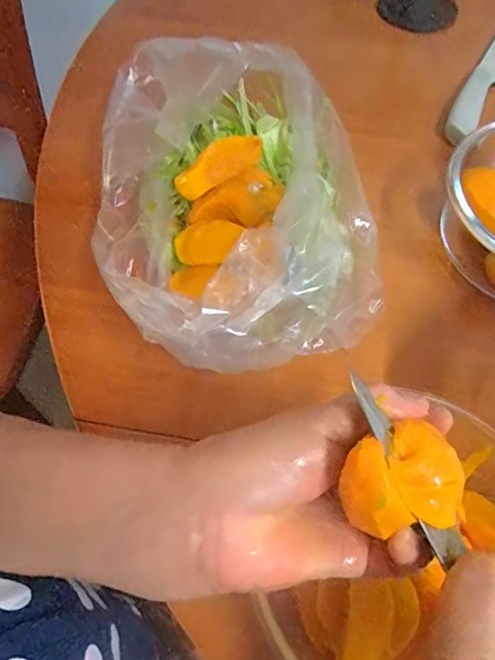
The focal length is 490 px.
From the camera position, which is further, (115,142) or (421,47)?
(421,47)

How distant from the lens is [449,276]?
17.15 inches

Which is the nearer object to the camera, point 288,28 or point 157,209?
point 157,209

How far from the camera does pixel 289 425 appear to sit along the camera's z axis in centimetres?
20.5

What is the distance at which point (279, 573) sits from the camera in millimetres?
195

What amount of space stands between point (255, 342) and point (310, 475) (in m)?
0.140

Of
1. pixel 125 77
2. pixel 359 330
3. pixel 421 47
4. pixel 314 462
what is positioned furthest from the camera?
pixel 421 47

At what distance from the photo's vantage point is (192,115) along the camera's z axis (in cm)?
39.2

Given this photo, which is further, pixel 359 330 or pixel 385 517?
pixel 359 330

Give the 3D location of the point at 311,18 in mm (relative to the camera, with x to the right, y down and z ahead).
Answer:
(91, -447, 702)

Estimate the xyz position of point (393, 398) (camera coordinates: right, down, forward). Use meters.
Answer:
(0.065, 0.030, 0.218)

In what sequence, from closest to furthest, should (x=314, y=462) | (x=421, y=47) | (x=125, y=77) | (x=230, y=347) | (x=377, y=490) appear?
(x=377, y=490) → (x=314, y=462) → (x=230, y=347) → (x=125, y=77) → (x=421, y=47)

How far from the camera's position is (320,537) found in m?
0.209

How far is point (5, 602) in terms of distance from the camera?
0.217 m

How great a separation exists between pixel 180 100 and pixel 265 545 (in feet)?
1.056

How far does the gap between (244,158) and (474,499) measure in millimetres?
296

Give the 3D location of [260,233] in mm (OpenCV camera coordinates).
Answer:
(9, -63, 317)

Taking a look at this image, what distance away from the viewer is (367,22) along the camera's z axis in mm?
674

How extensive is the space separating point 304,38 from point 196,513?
2.370 ft

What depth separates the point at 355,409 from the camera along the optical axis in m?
0.204

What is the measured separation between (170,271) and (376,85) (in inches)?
19.49

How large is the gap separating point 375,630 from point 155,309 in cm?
22.3

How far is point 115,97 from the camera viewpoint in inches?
16.49
